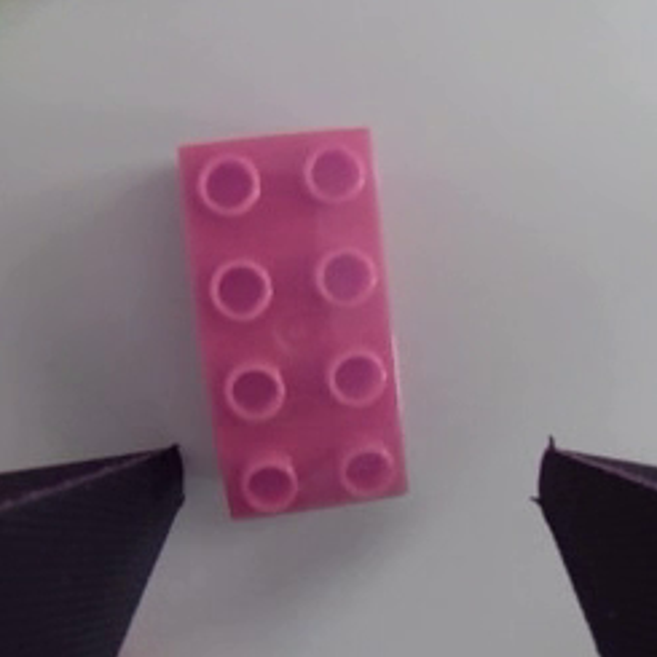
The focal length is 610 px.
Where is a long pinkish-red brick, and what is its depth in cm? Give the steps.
Location: (296, 317)
Opposite edges: (271, 137), (316, 507)
Apparent size = sqrt((316 - 271)^2 + (507 - 137)^2) = 373 px
True size: about 6.0 cm
Depth = focal length * true size / apparent size = 610 * 6.0 / 373 = 9.8 cm
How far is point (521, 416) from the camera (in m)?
0.124
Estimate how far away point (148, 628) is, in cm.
11.6
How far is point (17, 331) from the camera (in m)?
0.105
